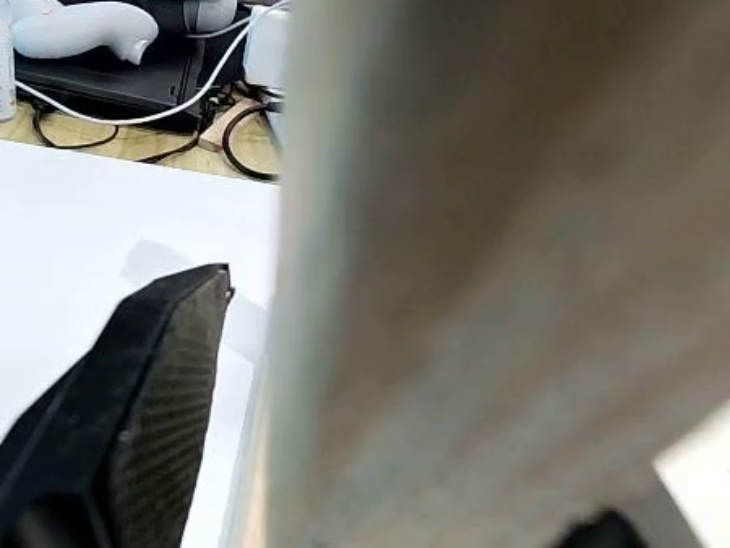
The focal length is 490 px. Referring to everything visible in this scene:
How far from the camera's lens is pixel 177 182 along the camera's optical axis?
0.380 m

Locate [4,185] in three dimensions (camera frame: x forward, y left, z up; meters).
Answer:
(0.309, 0.242, 0.059)

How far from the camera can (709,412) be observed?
0.224ft

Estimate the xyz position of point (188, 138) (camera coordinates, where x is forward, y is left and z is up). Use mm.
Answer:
(446, 165, 127)

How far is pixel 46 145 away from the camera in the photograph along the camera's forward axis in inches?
14.44

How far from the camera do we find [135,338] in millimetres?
66

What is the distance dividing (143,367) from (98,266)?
0.262 metres

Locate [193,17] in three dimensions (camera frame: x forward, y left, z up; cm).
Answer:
(53.9, 19.4, 29.2)

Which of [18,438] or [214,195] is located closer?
[18,438]

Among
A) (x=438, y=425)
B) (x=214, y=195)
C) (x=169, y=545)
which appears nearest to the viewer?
(x=438, y=425)

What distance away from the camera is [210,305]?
8.5 centimetres

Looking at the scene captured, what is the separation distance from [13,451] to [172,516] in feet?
0.092

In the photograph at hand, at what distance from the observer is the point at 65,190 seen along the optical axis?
328mm

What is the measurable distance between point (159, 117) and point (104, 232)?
156 mm

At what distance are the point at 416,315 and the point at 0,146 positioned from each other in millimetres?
403

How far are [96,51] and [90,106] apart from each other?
87mm

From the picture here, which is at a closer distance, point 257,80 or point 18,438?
point 18,438

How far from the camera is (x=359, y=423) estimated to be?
5.3 cm

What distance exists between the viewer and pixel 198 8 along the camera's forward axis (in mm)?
537

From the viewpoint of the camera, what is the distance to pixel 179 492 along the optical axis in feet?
0.244

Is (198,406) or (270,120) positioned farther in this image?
(270,120)

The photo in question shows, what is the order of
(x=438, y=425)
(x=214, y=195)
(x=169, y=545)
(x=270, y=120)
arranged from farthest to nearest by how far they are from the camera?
(x=270, y=120), (x=214, y=195), (x=169, y=545), (x=438, y=425)
